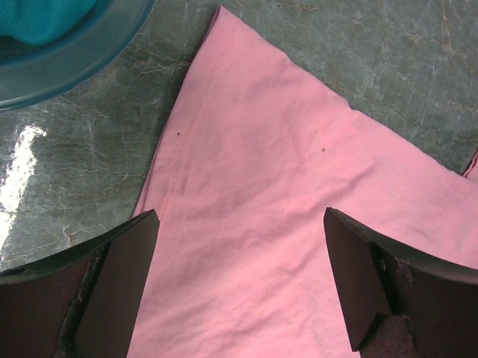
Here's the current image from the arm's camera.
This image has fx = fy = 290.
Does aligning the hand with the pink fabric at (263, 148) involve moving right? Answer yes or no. yes
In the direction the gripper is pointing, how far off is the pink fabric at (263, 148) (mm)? 86 millimeters
